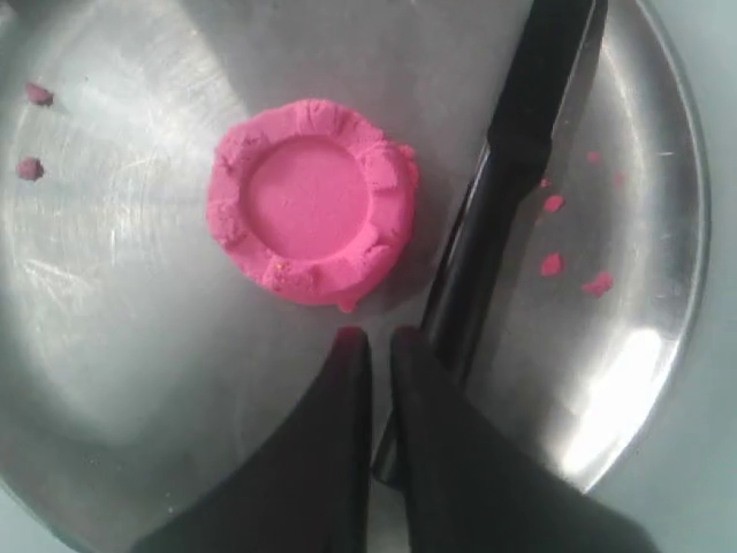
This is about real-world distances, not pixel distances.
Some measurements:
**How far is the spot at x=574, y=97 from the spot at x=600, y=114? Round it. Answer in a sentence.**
The estimated distance from the spot at x=600, y=114 to the spot at x=574, y=97 is 0.01 meters.

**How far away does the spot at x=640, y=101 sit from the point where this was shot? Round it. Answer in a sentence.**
The camera is separated from the spot at x=640, y=101 by 0.18 meters.

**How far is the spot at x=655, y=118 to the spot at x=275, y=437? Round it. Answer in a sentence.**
As the crow flies, the spot at x=655, y=118 to the spot at x=275, y=437 is 0.15 meters.

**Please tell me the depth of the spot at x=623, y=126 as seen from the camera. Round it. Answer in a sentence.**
The z-distance from the camera to the spot at x=623, y=126 is 0.18 meters.

